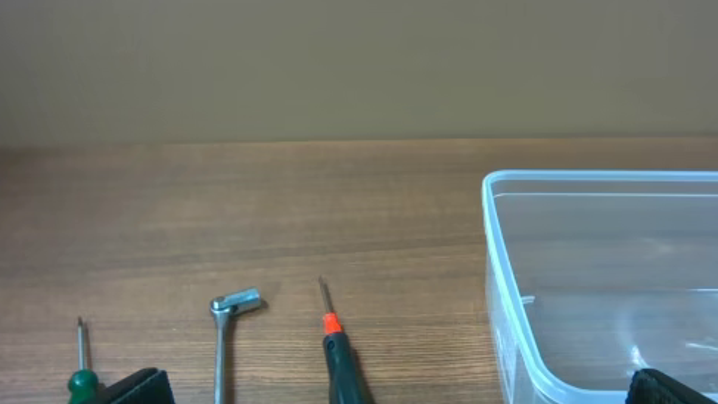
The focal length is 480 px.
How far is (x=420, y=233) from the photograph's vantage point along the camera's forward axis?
0.436 metres

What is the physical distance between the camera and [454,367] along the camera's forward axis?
302mm

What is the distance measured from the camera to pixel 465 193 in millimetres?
493

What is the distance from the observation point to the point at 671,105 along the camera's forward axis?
0.584 metres

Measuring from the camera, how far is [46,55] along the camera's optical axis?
59.8cm

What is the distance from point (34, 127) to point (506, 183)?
2.022ft

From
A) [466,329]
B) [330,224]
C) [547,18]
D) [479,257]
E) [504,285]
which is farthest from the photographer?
[547,18]

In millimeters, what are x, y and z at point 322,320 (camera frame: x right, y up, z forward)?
(-26, -86, 347)

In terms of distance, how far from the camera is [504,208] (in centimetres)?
31.1

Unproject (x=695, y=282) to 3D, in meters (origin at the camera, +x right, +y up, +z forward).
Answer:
(0.255, -0.061, 0.337)

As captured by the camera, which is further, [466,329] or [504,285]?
[466,329]

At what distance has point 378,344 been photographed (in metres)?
0.325

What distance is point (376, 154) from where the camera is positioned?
589 mm

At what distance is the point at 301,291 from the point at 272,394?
0.097 m

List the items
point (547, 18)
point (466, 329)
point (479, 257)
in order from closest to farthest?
1. point (466, 329)
2. point (479, 257)
3. point (547, 18)

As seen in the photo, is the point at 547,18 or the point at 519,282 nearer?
the point at 519,282

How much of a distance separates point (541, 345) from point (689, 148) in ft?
1.383

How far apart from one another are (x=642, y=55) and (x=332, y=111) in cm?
38.5

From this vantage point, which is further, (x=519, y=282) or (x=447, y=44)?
(x=447, y=44)

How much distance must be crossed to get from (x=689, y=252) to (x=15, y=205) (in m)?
0.625

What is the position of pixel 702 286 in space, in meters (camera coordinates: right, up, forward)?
(0.262, -0.064, 0.337)

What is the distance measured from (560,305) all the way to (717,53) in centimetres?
43.7

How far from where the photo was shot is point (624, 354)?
29.8cm
